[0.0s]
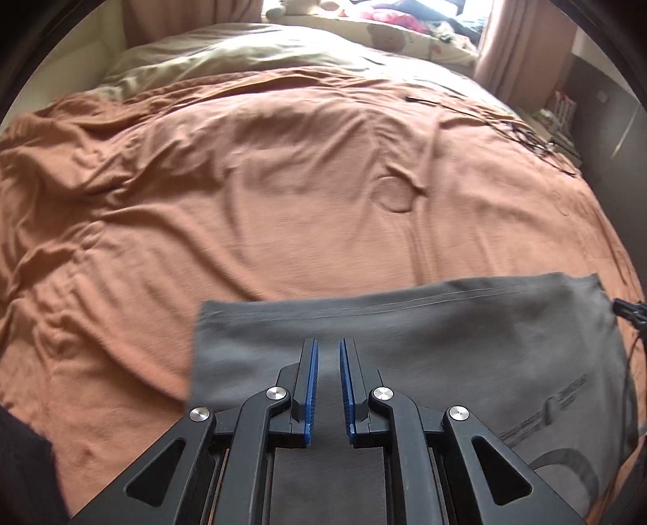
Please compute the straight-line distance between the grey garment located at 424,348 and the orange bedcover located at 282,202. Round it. 19 centimetres or so.
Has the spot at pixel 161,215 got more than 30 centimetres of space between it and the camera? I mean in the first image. No.
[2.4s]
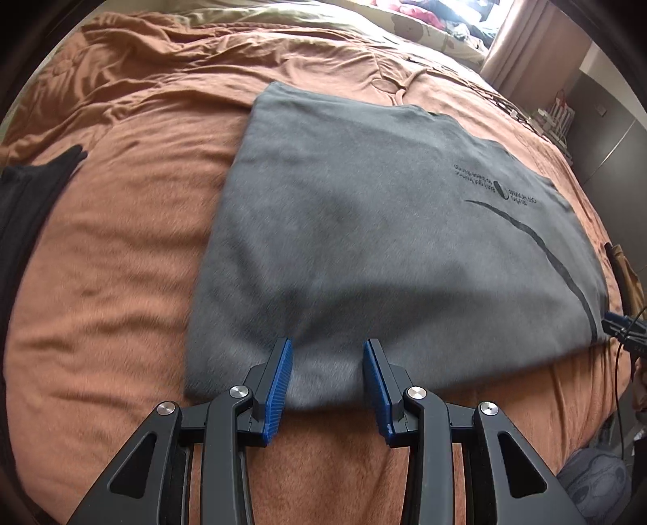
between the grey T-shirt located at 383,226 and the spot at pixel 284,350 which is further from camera The grey T-shirt located at 383,226 lies farther out.
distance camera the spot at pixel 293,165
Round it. It's 16 centimetres away.
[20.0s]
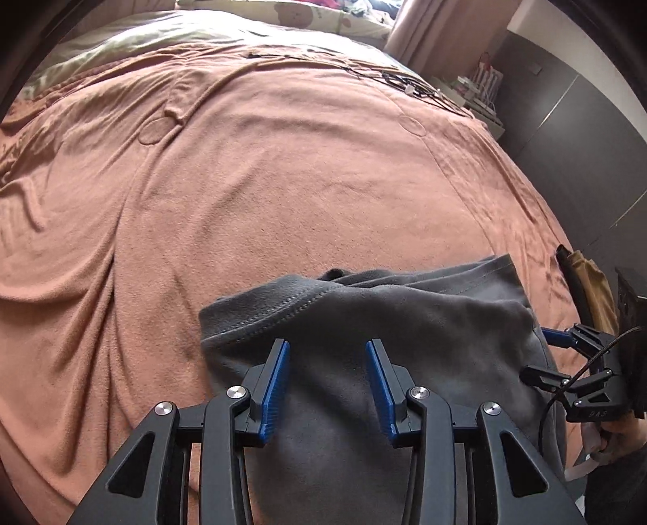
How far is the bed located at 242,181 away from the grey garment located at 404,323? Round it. About 17 centimetres.
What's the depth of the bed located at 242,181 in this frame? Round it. 20 centimetres from the camera.
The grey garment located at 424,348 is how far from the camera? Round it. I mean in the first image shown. Roughly 17 centimetres.
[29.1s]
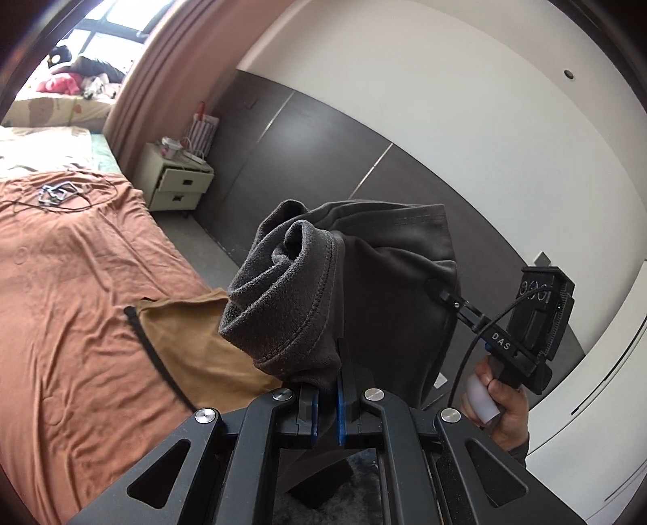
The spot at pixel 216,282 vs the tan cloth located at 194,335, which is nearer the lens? That would be the tan cloth located at 194,335.
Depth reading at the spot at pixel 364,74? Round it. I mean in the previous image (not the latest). Estimated at 43 centimetres.
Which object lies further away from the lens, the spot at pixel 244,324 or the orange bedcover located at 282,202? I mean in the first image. The farther one is the orange bedcover located at 282,202.
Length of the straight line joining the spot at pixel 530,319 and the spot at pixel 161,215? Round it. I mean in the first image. approx 39 centimetres
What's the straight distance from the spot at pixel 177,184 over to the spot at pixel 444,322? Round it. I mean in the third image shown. Just about 24 centimetres.
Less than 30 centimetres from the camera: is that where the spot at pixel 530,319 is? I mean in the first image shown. Yes.
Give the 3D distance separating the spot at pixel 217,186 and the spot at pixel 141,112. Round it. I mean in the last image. approx 78 centimetres
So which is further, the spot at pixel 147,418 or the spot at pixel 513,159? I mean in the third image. The spot at pixel 513,159 is the more distant one.
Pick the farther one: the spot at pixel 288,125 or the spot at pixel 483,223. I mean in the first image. Farther: the spot at pixel 288,125
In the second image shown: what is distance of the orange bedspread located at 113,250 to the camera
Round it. Looks like 12 centimetres.
